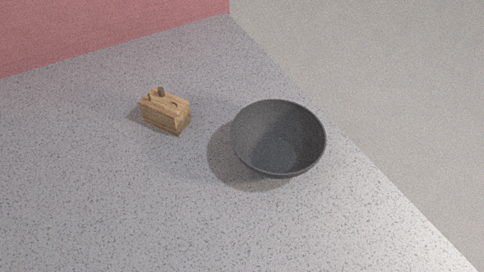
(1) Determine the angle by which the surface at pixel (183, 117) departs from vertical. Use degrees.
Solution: About 0 degrees.
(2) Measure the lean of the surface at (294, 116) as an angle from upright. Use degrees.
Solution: About 27 degrees.
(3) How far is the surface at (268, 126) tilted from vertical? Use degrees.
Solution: About 40 degrees.
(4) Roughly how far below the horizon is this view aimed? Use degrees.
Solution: About 52 degrees.
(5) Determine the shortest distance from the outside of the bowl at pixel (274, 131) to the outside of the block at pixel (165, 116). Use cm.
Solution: About 11.8 cm.
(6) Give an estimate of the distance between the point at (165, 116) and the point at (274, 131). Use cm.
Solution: About 24.1 cm.
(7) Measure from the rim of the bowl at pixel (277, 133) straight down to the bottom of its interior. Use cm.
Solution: About 7.5 cm.
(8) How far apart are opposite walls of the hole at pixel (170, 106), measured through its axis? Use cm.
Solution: About 2.8 cm.
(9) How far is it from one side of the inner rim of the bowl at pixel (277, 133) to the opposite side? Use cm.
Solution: About 18.5 cm.
